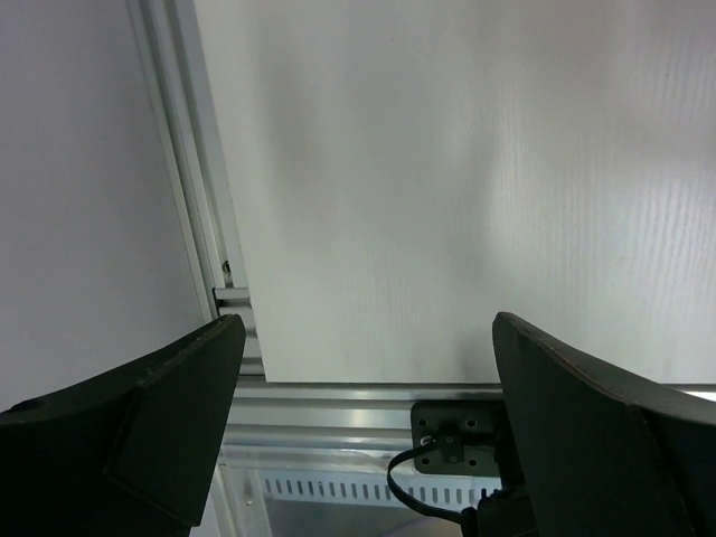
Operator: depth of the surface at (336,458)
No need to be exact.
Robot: It's 40 cm away.
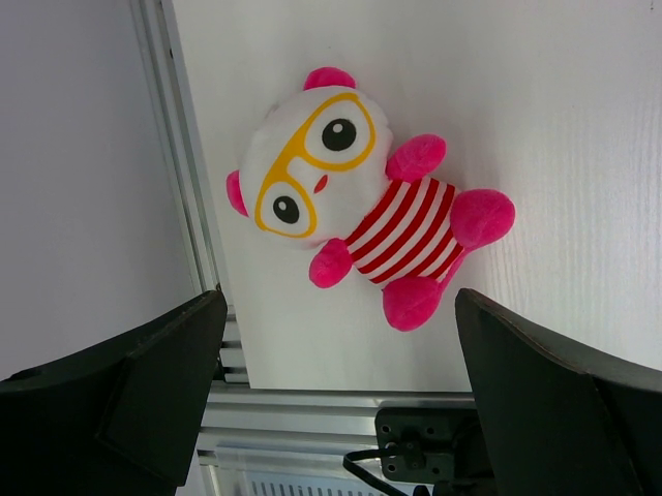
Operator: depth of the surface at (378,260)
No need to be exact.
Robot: It's 28 cm away.
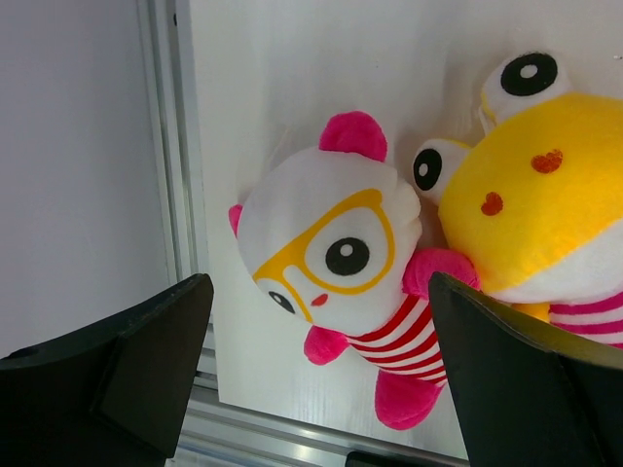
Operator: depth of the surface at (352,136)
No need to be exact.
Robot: It's 21 cm away.
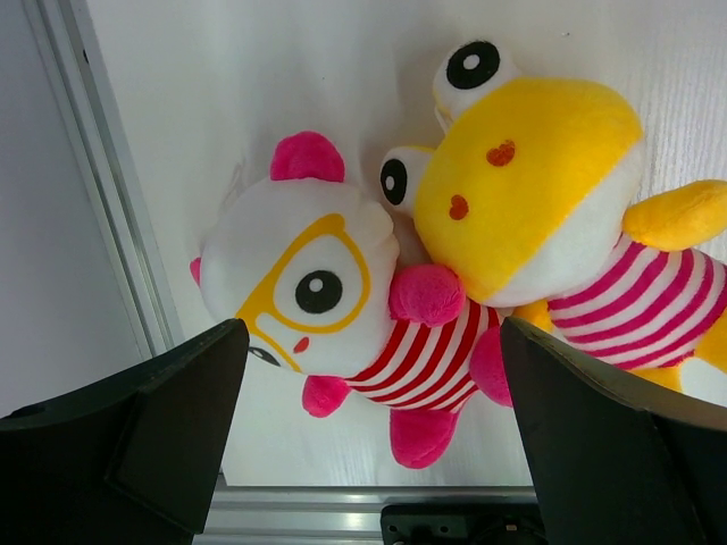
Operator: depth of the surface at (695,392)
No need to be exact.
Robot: It's 29 cm away.
